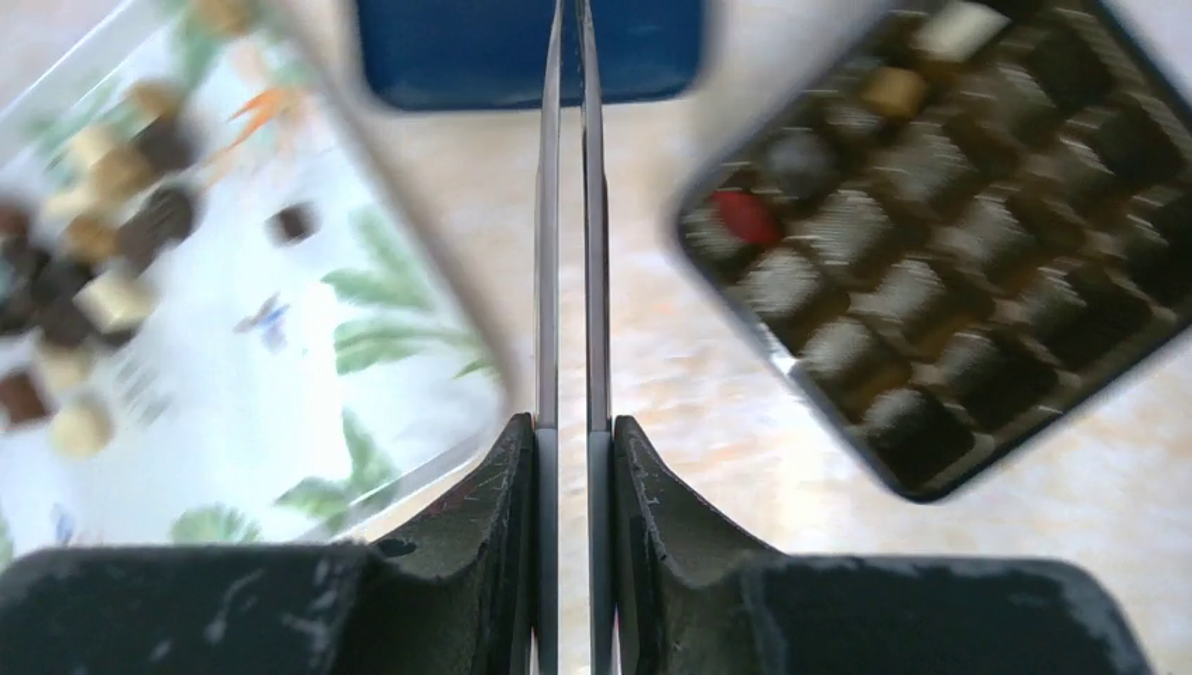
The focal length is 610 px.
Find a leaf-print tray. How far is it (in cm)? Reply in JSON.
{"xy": [300, 390], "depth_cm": 36.4}
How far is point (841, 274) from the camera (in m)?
0.308
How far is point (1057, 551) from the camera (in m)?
0.325
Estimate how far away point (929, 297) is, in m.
0.306
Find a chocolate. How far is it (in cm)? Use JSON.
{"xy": [23, 401], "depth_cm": 37.8}
